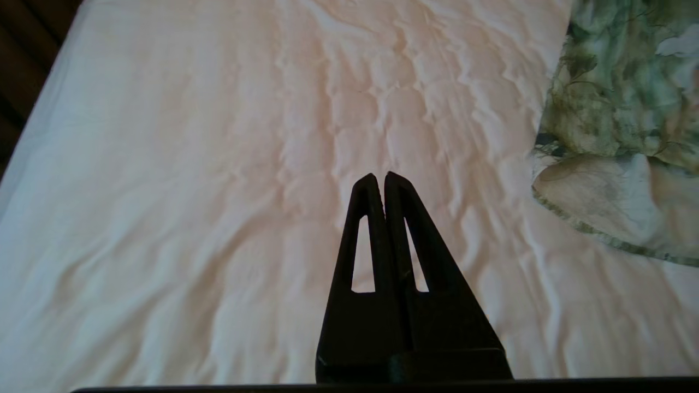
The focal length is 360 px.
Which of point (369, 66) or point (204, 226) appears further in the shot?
point (369, 66)

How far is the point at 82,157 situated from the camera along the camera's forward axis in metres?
0.436

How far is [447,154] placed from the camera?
0.431 metres

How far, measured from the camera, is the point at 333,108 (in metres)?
0.474

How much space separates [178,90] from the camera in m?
0.493

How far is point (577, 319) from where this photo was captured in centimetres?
32.7

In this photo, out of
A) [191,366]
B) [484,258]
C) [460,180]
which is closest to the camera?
[191,366]

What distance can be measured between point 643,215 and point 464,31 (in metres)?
0.358

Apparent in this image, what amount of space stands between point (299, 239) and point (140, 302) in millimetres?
166

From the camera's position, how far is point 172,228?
0.384 metres

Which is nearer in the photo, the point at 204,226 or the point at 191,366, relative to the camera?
the point at 191,366

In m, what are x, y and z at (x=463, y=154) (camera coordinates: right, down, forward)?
(0.139, -0.055, 0.431)

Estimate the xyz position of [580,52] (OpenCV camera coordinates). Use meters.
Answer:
(0.323, -0.206, 0.489)

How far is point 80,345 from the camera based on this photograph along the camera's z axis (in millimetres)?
323

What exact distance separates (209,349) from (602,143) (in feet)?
1.588

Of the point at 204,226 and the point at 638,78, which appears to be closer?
the point at 204,226

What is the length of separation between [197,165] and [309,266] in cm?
19.1

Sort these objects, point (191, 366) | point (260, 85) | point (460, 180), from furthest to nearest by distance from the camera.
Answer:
point (260, 85), point (460, 180), point (191, 366)

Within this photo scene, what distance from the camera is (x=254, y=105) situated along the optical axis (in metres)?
0.477

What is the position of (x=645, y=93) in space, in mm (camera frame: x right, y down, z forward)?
(362, -131, 429)

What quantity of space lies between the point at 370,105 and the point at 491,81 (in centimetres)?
17.3

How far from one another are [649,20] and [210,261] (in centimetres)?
61.4

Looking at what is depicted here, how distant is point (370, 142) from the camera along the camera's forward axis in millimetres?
445
